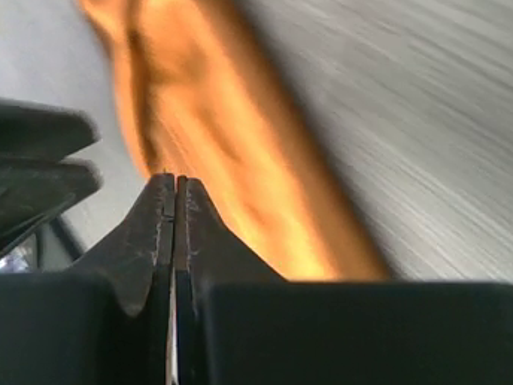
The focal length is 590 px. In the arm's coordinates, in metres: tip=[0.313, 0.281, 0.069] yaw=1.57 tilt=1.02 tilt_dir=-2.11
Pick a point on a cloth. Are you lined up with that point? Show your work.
Cloth: at (208, 111)
Going straight down, the gripper lands at: (326, 134)
Error right in the image ≈ -0.037 m
Error up in the image ≈ -0.002 m
Image right, in the arm's axes = (cos(yaw), sin(yaw)) = (cos(1.57), sin(1.57)) = (0.001, 1.000)
Image up, in the arm's axes = (-sin(yaw), cos(yaw)) = (-1.000, 0.001)
Move = error right × image right + error up × image up = -0.037 × (0.001, 1.000) + (-0.002) × (-1.000, 0.001) = (0.002, -0.037) m
New position = tip + move = (0.313, 0.281) + (0.002, -0.037) = (0.315, 0.244) m
Length of the move = √(0.002² + (-0.037)²) = 0.037 m
Lined up (within 0.02 m)? 0.037 ≥ 0.02, so no
